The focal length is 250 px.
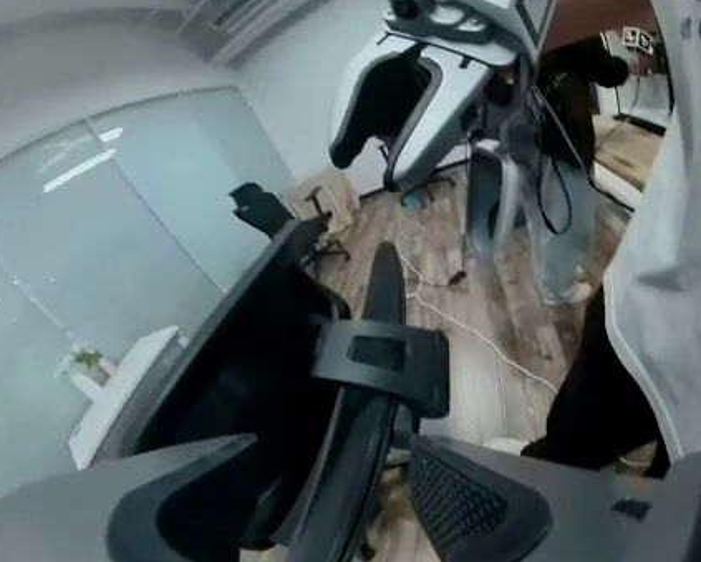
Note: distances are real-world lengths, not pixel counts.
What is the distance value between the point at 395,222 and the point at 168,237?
2.028 meters

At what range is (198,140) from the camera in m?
2.092

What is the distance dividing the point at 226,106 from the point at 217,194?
1271mm

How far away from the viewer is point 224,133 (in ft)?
7.923

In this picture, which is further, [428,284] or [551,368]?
[428,284]

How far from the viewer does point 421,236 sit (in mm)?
2070

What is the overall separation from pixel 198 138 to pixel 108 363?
7.074ft

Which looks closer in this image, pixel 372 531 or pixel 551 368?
pixel 372 531

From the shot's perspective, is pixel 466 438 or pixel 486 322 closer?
pixel 466 438

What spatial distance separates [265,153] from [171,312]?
2.349 metres

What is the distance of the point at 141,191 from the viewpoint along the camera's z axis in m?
1.542

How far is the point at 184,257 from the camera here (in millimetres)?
1774

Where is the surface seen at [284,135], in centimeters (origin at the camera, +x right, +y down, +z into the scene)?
(-84.8, -196.0, 310.2)

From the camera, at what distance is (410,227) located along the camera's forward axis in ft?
7.467

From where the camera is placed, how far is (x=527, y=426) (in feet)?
2.297

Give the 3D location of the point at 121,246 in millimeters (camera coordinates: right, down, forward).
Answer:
(-1548, -296, 1349)

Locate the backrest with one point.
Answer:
[337, 465]

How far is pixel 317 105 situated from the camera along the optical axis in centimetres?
284.2
